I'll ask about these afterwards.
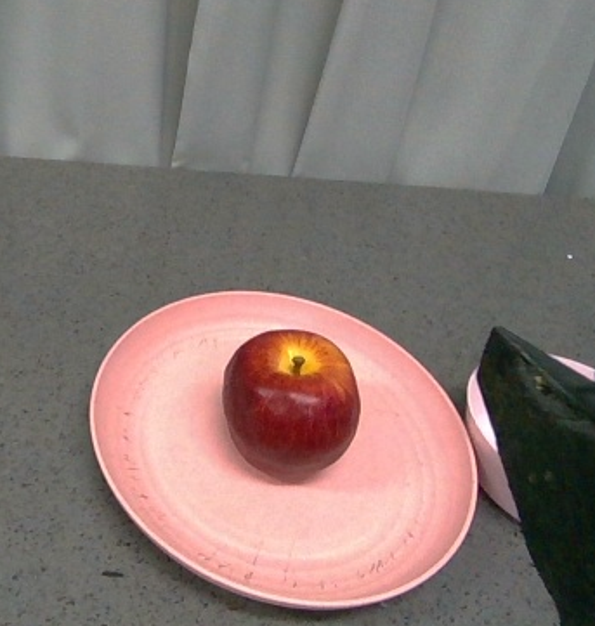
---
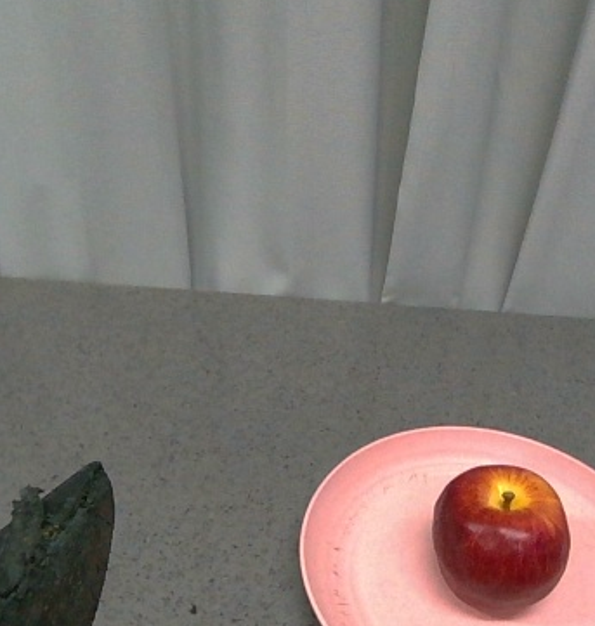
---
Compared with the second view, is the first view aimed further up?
no
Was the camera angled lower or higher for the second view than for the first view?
higher
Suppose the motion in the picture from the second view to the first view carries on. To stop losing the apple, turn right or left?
left
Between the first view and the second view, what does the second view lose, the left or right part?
right
